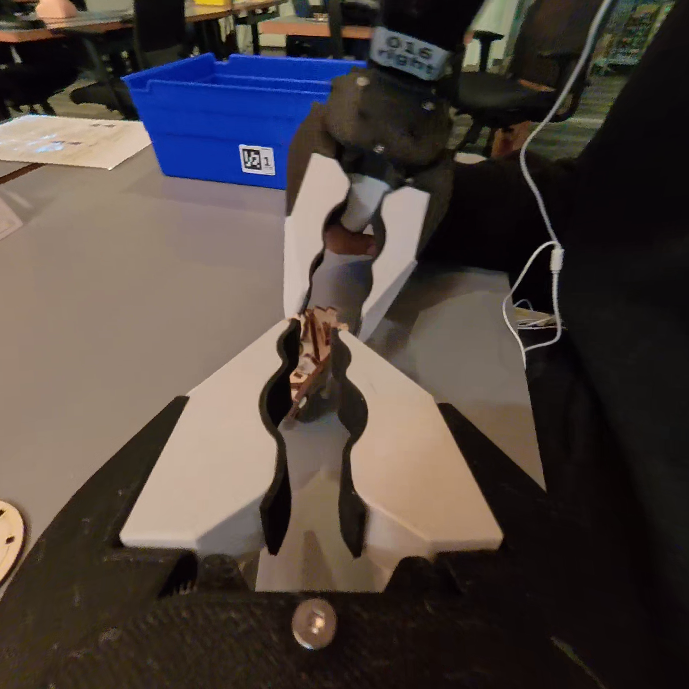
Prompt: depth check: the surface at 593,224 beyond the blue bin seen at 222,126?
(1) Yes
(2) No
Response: (2)

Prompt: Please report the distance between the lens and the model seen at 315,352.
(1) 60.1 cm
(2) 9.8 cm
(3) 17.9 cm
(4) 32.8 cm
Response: (3)

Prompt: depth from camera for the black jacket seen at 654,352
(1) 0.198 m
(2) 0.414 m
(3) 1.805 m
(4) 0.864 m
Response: (1)

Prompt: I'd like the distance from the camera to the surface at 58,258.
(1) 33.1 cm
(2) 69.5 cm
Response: (1)

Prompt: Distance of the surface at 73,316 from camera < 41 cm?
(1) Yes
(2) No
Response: (1)

